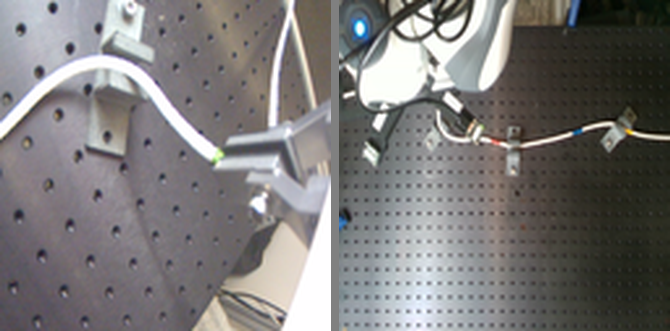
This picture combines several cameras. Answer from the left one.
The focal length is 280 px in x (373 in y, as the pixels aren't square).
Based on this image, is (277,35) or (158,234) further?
(277,35)

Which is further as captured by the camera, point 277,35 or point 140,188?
point 277,35

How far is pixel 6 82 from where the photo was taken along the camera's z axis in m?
0.15

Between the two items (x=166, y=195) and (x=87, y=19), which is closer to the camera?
(x=87, y=19)

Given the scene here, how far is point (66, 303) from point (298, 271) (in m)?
1.26

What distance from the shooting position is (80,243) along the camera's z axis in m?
0.18

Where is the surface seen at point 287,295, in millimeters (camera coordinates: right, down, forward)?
(573, 459, 1158)

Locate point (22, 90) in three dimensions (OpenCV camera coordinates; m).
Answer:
(-0.090, -0.036, 0.156)

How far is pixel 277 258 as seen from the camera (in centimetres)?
128.5

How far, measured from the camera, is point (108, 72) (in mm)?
165

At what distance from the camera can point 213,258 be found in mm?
261

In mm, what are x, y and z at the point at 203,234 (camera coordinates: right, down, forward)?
(35, 48, 251)

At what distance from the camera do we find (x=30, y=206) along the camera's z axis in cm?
16.2

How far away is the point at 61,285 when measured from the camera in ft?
0.57

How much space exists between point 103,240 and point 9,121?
0.296 feet

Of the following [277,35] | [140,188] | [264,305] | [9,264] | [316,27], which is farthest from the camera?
[264,305]

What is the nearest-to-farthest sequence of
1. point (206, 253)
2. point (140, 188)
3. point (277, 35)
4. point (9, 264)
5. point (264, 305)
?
point (9, 264) → point (140, 188) → point (206, 253) → point (277, 35) → point (264, 305)

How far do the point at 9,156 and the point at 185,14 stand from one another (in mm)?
170

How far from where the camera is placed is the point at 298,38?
14.39 inches

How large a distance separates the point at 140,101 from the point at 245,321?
1037 mm

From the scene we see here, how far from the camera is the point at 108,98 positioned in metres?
0.19

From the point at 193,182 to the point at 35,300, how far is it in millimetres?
150

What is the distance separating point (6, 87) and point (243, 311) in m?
1.10
